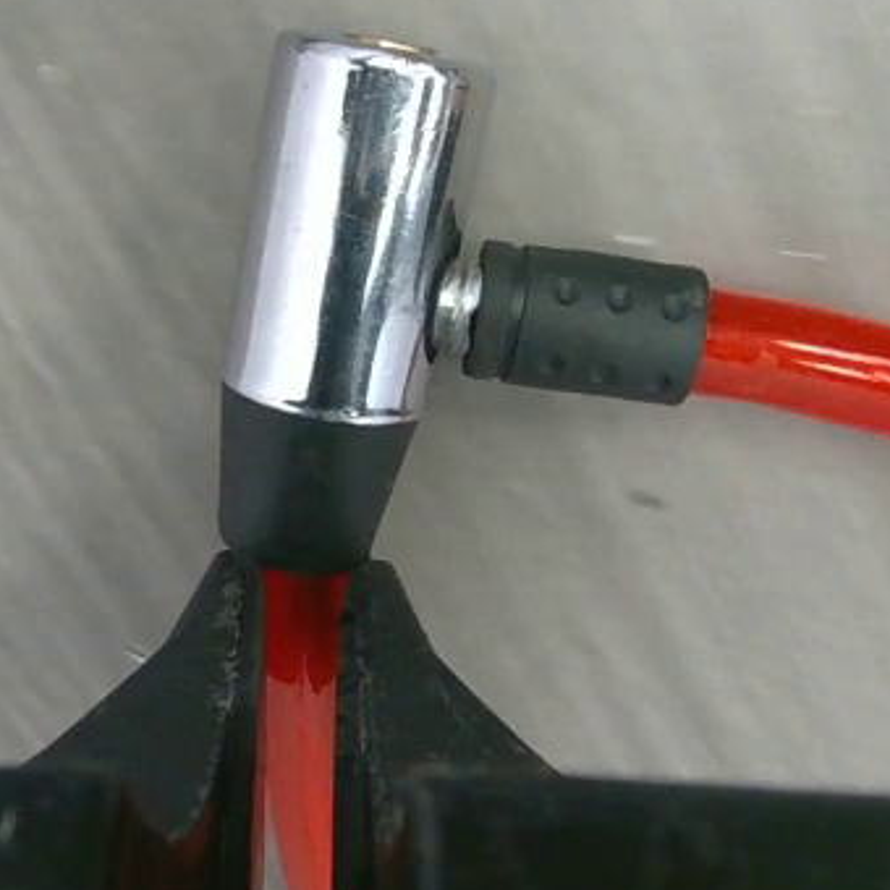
width (the chrome cylinder at (375, 106)): 0.9 inches
the chrome cylinder at (375, 106) longest visible dimension: 1.6 inches
distance camera to the chrome cylinder at (375, 106): 4.6 inches
